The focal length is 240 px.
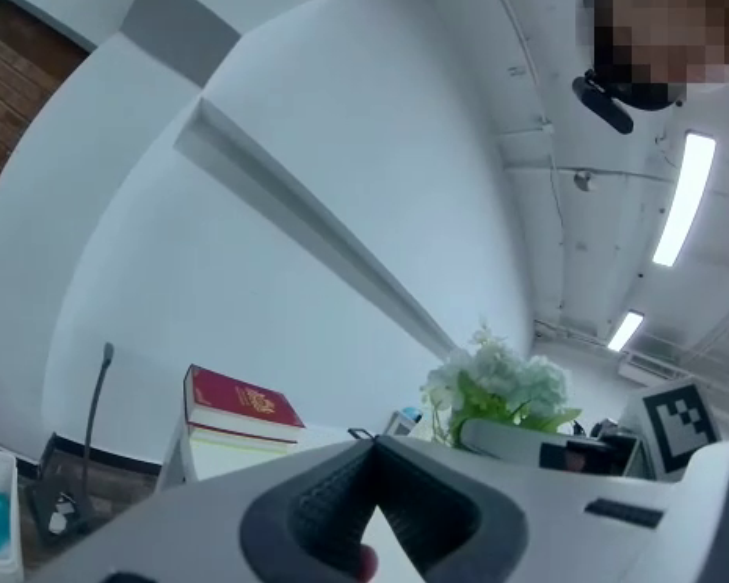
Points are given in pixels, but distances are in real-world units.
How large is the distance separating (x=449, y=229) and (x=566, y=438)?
5.043 feet

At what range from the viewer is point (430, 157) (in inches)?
49.44

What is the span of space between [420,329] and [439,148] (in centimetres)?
124.2

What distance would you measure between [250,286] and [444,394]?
950 millimetres

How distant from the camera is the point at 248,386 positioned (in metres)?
0.560

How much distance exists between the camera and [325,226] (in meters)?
1.098

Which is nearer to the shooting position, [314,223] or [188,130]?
[188,130]

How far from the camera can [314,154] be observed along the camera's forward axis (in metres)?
0.863

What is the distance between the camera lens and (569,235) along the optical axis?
2.240 meters

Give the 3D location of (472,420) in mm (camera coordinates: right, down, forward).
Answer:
(80, 95, 148)

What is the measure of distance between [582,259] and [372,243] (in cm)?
296.9

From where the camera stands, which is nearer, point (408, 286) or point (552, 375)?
point (552, 375)

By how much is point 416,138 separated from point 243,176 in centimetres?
88.6

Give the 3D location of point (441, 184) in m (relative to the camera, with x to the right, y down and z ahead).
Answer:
(0.461, -0.665, 1.358)

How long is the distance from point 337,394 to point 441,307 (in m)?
0.913

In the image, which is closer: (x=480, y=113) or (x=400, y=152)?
(x=400, y=152)

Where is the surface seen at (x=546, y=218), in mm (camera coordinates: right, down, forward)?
(1889, -815, 2080)

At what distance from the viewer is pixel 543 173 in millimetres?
1705

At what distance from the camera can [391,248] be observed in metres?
1.205

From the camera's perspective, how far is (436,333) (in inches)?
73.55

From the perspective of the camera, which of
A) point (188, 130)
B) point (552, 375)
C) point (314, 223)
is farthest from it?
point (314, 223)

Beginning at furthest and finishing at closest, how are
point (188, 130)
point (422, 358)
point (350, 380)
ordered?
1. point (422, 358)
2. point (350, 380)
3. point (188, 130)

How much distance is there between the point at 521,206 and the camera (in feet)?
7.135
